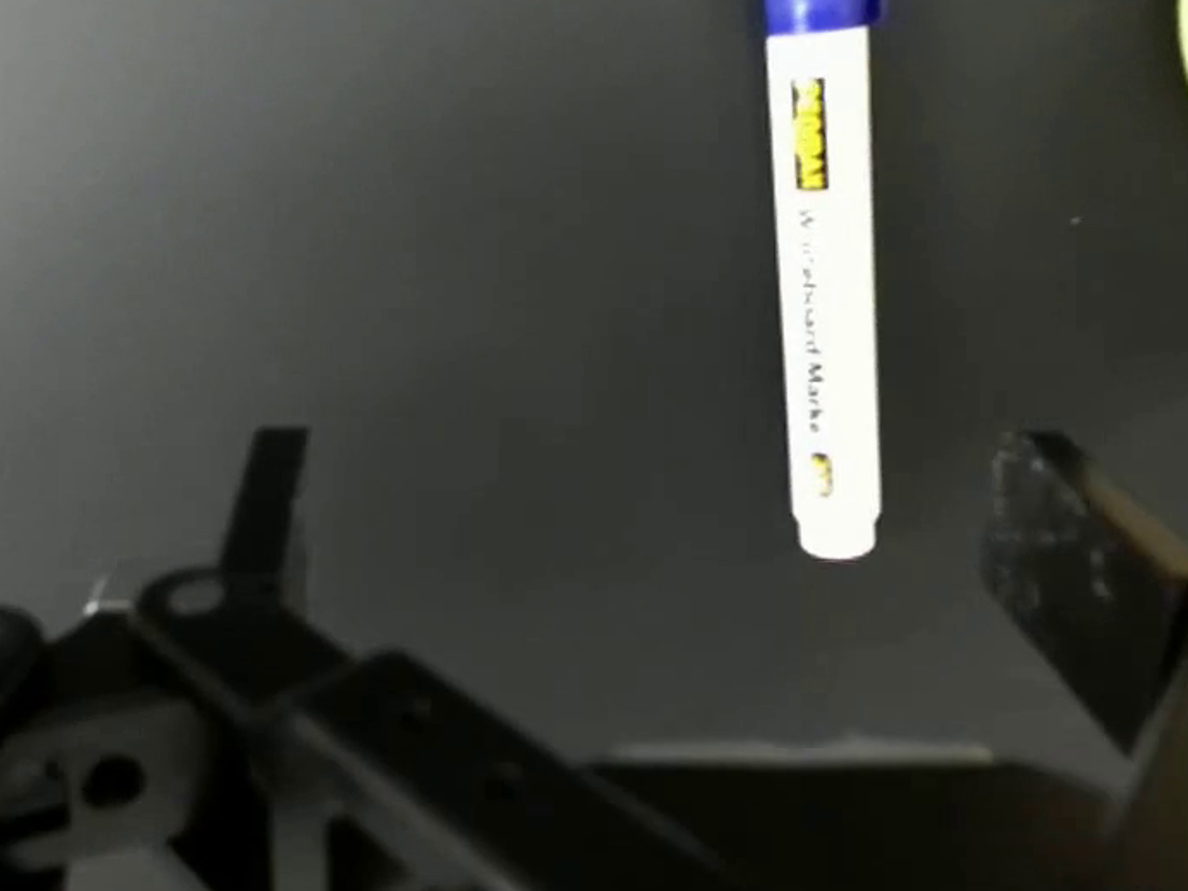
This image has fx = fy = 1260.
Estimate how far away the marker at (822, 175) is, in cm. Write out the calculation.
Real size ≈ 1.6 cm
Opposite edges: (773, 178), (872, 173)
Size in the image = sqrt((872 - 773)^2 + (178 - 173)^2) = 99 px
Depth = focal length * real size / size in the image = 1260 * 1.6 / 99 = 20.4 cm
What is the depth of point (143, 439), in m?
0.24
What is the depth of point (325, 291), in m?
0.23
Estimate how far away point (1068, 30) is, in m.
0.22
